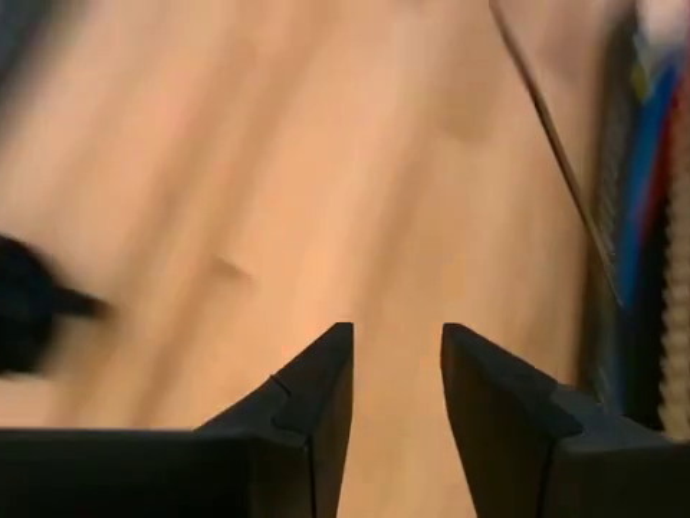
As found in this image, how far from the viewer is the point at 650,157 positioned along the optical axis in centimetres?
32.7

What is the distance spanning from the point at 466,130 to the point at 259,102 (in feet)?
0.51

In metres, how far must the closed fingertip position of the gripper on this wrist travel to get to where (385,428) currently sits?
0.20

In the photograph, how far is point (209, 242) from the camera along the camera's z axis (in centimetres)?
32.3

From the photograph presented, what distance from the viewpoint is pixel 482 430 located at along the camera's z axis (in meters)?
0.08

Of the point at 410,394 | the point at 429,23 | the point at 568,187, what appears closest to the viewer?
the point at 410,394

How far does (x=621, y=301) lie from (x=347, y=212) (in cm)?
19.2

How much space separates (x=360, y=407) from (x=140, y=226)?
0.20 m

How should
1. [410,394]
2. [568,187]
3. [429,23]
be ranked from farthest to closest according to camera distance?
[429,23] → [568,187] → [410,394]

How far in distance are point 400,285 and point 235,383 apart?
4.86 inches

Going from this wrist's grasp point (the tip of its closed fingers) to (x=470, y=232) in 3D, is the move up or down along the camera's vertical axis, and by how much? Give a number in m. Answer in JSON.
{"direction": "up", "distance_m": 0.038}

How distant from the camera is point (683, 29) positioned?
1.170 ft

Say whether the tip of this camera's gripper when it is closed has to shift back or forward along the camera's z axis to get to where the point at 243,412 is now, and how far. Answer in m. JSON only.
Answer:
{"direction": "back", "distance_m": 0.046}

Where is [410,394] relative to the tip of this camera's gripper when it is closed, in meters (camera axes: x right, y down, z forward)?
(0.029, 0.065, 0.181)

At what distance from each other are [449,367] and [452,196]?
0.25 metres

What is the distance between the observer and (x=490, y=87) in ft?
1.15

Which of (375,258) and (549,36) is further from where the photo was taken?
(549,36)

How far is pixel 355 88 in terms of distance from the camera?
355 millimetres

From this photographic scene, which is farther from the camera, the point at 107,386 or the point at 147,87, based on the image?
the point at 147,87

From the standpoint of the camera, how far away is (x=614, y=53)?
35.4cm

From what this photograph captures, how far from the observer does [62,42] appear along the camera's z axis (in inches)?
14.96

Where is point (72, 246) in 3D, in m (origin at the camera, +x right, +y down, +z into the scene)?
(-0.190, -0.008, 0.327)

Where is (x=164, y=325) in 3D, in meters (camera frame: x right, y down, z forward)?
(-0.118, 0.044, 0.307)

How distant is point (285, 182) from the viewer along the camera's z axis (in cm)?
33.5

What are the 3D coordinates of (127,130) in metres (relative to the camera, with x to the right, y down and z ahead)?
(-0.164, -0.097, 0.353)

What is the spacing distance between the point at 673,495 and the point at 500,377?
0.04 metres

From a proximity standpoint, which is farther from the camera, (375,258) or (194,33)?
(194,33)
